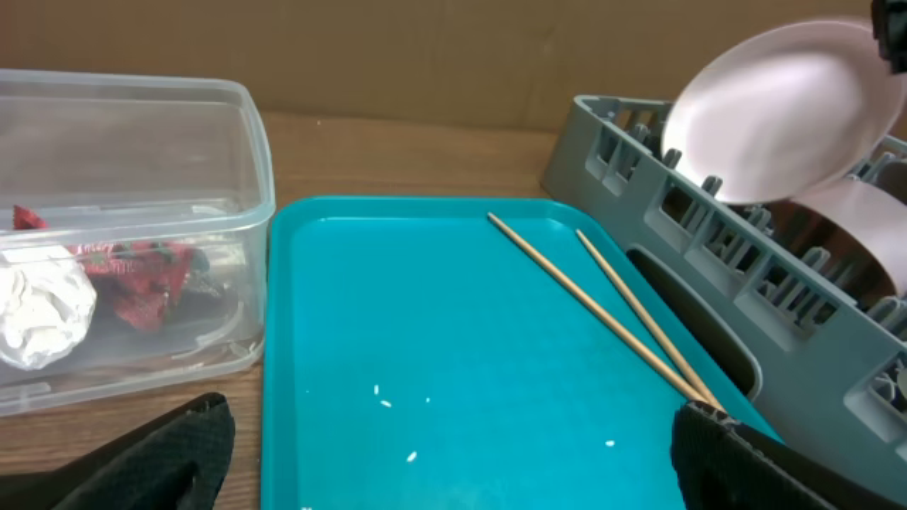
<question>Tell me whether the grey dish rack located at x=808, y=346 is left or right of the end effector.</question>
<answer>right</answer>
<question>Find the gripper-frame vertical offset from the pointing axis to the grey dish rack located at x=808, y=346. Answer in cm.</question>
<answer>down: 10.4</answer>
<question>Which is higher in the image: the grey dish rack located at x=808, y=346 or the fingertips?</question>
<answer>the grey dish rack located at x=808, y=346</answer>
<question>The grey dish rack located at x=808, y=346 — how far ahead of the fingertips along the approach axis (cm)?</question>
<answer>16.1</answer>
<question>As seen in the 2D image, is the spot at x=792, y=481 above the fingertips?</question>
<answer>no</answer>
